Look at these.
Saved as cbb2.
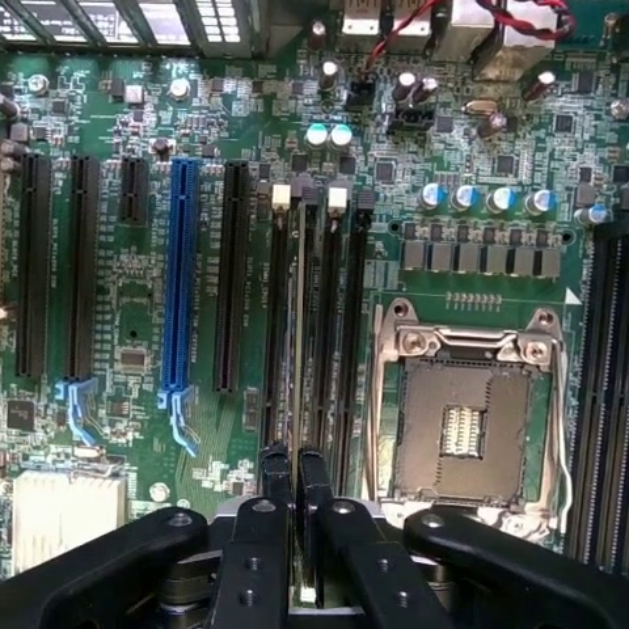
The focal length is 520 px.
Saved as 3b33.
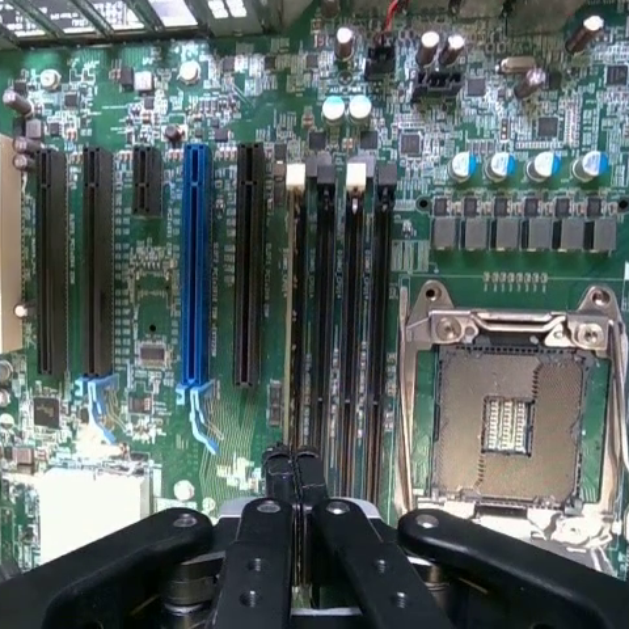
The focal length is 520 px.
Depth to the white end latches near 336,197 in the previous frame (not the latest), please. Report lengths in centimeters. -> 18.6 cm
